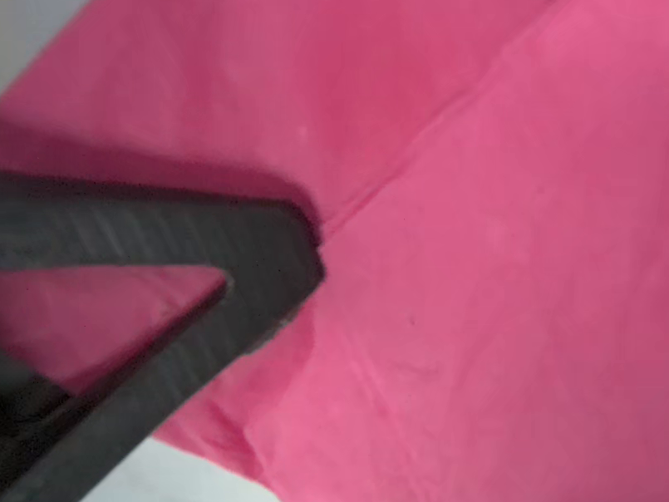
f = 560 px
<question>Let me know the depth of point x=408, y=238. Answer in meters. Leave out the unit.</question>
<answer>0.085</answer>
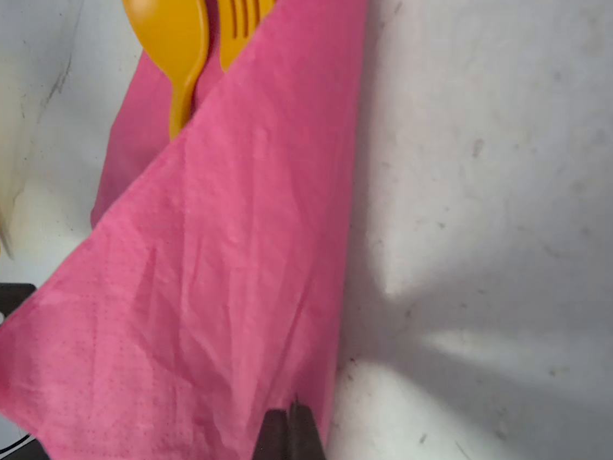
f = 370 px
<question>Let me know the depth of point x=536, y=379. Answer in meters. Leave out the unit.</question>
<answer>0.086</answer>
